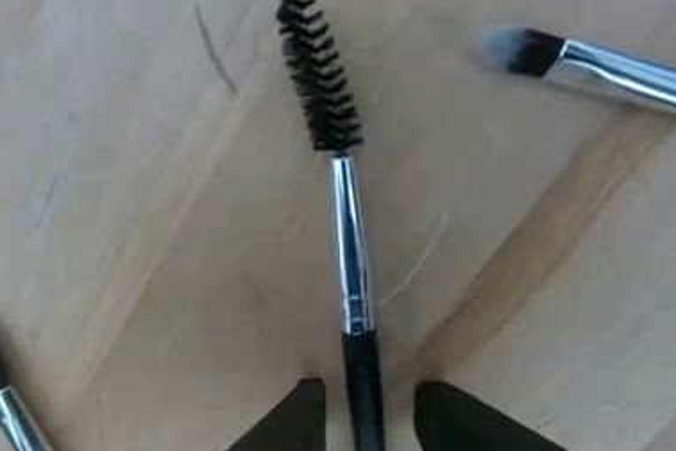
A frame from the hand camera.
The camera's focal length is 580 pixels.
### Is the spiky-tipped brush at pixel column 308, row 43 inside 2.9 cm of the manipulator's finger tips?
Nope.

